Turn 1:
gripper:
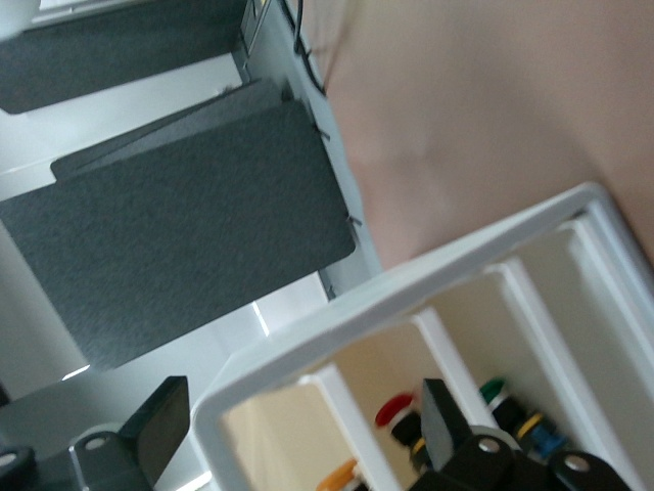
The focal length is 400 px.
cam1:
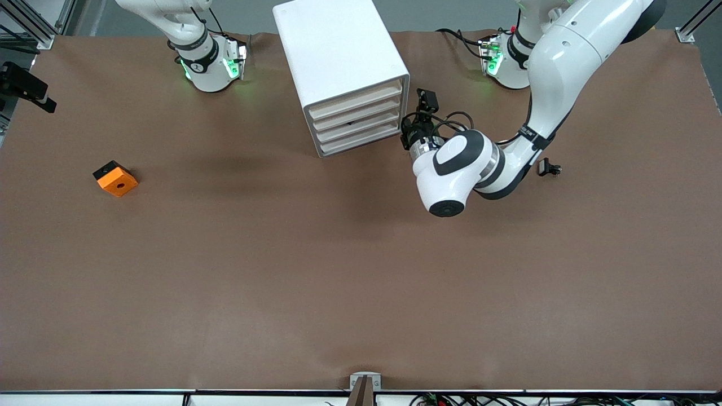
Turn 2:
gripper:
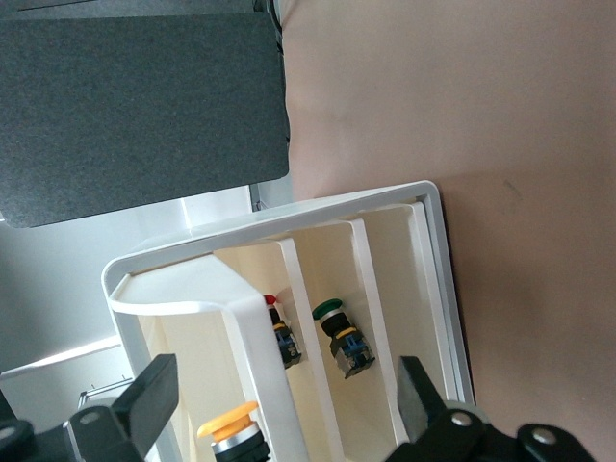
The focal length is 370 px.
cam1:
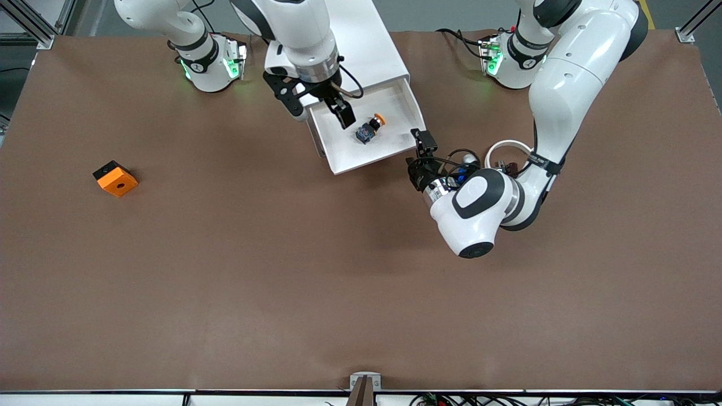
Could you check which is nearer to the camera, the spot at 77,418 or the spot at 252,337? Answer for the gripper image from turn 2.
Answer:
The spot at 77,418.
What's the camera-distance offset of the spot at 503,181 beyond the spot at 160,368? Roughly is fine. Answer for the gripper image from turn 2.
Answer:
About 6 inches.
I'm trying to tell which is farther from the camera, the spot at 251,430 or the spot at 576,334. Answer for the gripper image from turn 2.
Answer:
The spot at 576,334.
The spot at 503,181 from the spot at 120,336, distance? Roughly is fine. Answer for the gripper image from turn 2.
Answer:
About 12 inches.
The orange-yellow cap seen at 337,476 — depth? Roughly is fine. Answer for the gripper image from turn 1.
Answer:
About 10 inches.
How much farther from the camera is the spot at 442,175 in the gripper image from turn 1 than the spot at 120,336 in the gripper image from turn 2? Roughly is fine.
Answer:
7 inches.
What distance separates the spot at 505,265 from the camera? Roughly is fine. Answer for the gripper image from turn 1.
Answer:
About 10 inches.
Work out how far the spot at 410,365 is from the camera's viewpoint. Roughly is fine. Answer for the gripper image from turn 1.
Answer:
About 12 inches.
